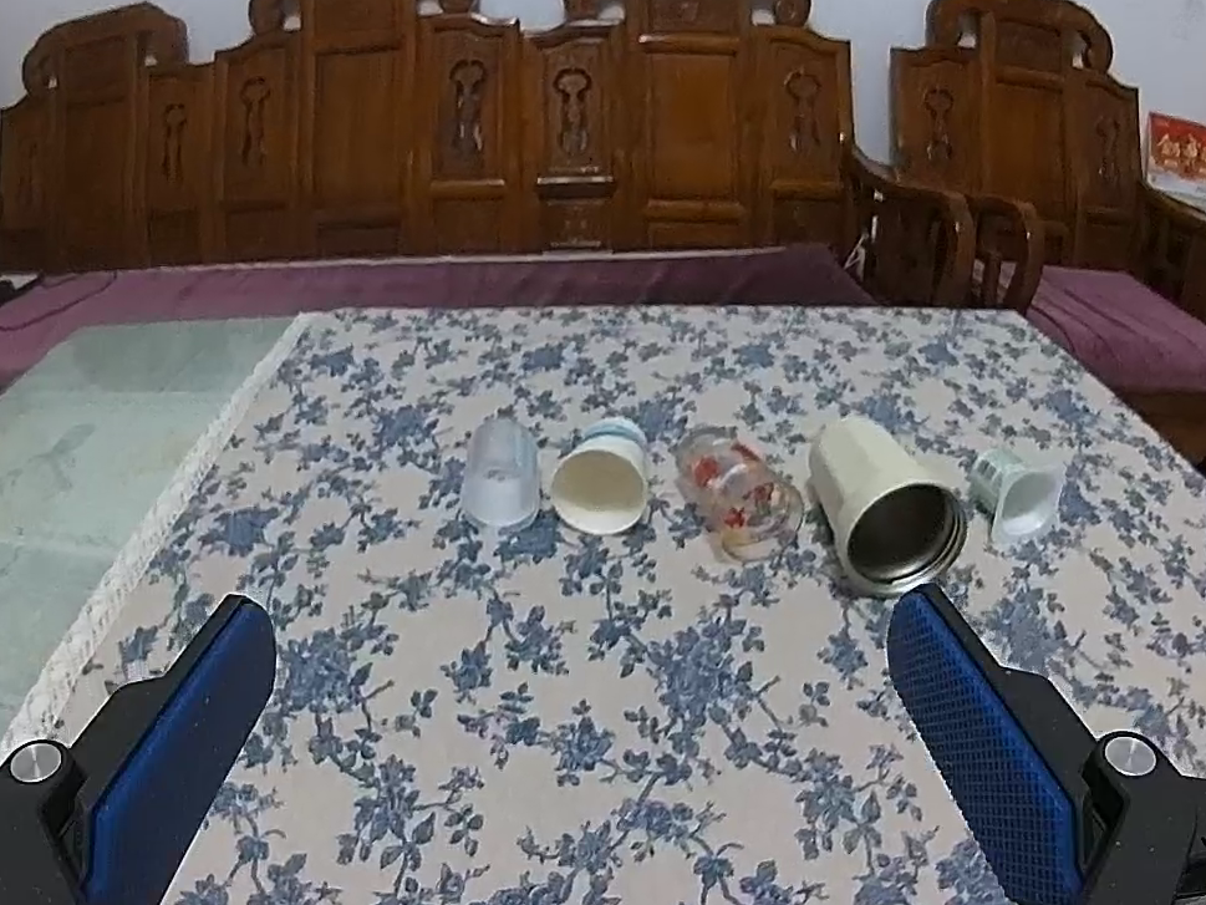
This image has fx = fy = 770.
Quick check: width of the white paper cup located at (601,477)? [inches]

2.8 inches

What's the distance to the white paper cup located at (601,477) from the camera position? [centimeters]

55.2 centimeters

